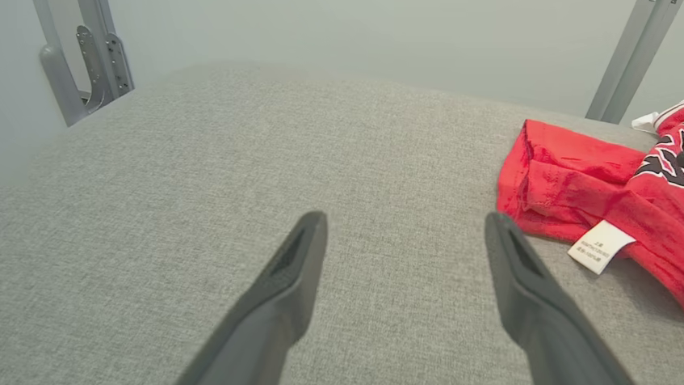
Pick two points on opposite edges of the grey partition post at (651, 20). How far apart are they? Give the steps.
Real span ≈ 6.7 cm
Edges: (632, 11), (668, 28)
Span in pixels = sqrt((668 - 632)^2 + (28 - 11)^2) = 40 px
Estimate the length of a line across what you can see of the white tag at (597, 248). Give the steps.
Real span ≈ 3.2 cm
Edges: (582, 264), (618, 228)
Span in pixels = sqrt((618 - 582)^2 + (264 - 228)^2) = 51 px
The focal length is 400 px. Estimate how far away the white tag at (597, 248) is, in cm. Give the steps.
Distance from the camera = focal length * real span / span in pixels = 400 * 3.2 / 51 = 25.1 cm
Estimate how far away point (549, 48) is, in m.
0.69
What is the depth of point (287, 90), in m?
0.38
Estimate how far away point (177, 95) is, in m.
0.36
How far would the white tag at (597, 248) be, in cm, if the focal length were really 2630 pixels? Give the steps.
Distance from the camera = focal length * real span / span in pixels = 2630 * 3.2 / 51 = 165.0 cm
